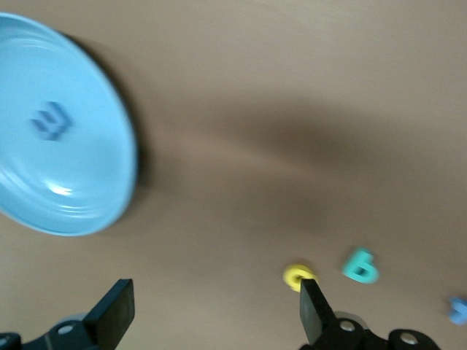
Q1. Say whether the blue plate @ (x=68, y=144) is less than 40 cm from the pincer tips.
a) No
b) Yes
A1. b

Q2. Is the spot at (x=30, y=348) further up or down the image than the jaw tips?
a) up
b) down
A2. b

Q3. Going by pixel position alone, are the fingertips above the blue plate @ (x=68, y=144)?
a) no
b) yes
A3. a

